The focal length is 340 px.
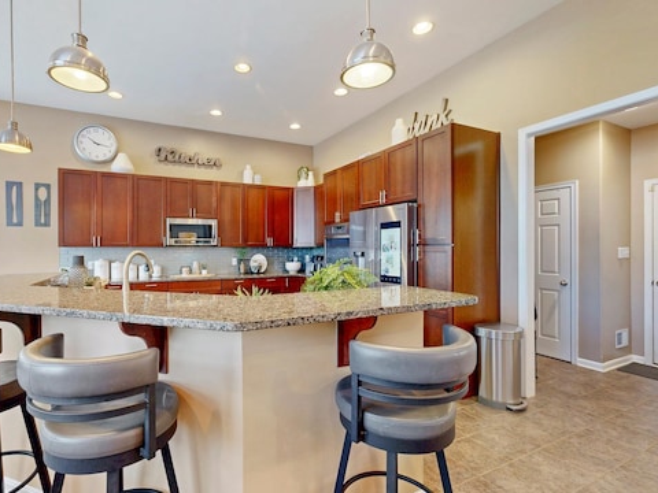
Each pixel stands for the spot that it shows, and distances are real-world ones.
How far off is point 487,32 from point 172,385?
3653 mm

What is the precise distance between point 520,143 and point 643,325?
286cm

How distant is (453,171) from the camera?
3.05 metres

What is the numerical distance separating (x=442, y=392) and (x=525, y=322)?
7.34 feet

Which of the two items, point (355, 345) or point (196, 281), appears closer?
point (355, 345)

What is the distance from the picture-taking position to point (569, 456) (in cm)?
235

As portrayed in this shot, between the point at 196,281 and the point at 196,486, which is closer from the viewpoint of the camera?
the point at 196,486

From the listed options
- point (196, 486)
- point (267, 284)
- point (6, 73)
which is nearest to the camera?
point (196, 486)

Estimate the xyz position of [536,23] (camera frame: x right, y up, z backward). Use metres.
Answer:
(1.68, 1.84, -3.07)

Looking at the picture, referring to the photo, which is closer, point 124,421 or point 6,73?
point 124,421

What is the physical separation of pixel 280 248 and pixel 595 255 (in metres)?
4.12

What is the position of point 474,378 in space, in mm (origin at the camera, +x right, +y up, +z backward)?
(1218, -1135, -3124)

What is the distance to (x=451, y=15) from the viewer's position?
2900 mm

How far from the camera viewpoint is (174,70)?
3.38m

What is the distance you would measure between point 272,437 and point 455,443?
1625 mm

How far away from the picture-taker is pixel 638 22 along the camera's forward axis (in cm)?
257

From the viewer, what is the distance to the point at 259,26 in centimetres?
281

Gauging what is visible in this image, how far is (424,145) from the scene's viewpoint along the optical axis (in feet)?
10.9

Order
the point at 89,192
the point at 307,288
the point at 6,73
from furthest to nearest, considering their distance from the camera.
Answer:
the point at 89,192 > the point at 6,73 > the point at 307,288

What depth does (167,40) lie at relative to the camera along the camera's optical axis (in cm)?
288

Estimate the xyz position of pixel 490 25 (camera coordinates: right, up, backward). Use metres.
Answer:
(1.33, 1.87, -3.09)

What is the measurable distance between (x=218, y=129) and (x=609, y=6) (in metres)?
4.40

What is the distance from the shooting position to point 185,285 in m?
4.43
